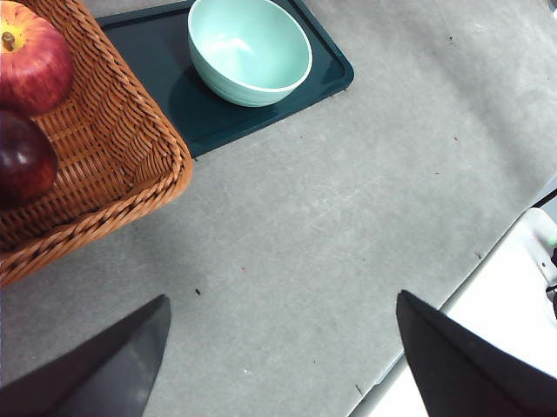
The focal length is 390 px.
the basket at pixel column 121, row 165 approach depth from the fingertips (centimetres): 21
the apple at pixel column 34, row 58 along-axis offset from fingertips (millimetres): 178
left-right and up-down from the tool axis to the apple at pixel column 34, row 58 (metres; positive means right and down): (-0.17, -0.07)
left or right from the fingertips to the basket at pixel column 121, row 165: left
